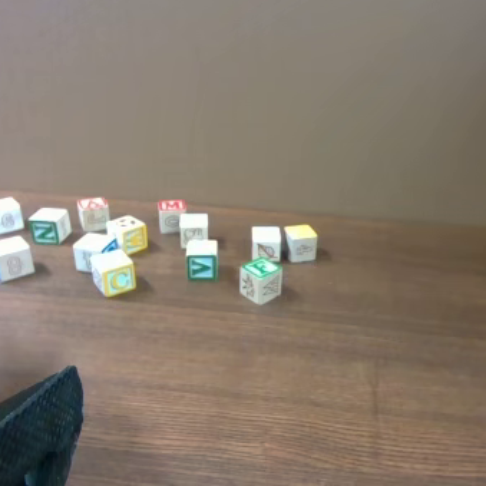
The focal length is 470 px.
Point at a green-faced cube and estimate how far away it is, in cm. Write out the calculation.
Position in the image: (261, 271)
Edge pixels: (260, 258), (260, 303)
Apparent size = 303 - 258 = 45 px
Actual size: about 4.2 cm
Distance = focal length * actual size / apparent size = 470 * 4.2 / 45 = 43.9 cm
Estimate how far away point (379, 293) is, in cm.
47.3
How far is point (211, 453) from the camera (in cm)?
29.2
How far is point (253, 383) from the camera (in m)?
0.35
